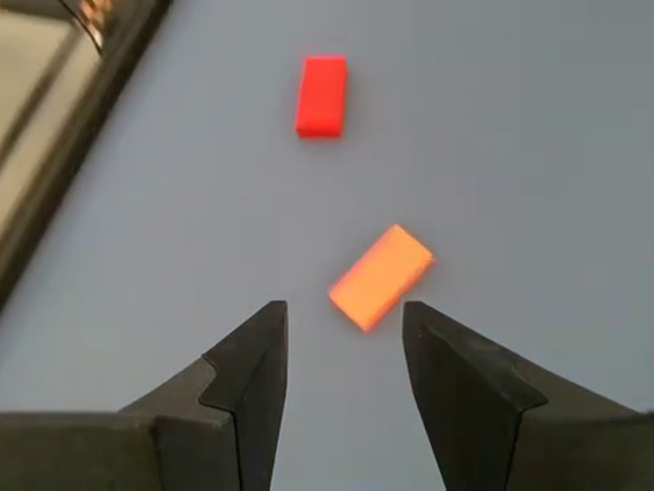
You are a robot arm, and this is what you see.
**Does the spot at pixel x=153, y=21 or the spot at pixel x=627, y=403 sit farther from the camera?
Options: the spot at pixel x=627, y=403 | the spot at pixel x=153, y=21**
the spot at pixel x=153, y=21

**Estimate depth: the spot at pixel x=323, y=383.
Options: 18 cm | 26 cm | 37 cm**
26 cm

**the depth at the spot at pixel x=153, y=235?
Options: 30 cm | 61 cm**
30 cm

